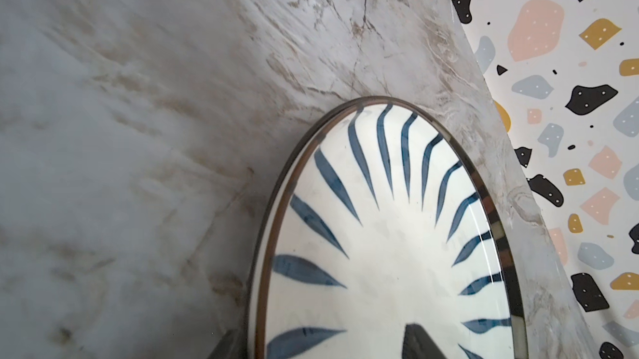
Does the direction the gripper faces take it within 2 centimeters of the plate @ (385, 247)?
No.
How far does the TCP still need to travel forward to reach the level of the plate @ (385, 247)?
Approximately 7.1 centimeters.
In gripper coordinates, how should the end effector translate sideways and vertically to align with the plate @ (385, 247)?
Right by 3.2 centimeters / down by 2.8 centimeters.
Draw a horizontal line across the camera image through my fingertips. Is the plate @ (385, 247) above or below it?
Above.
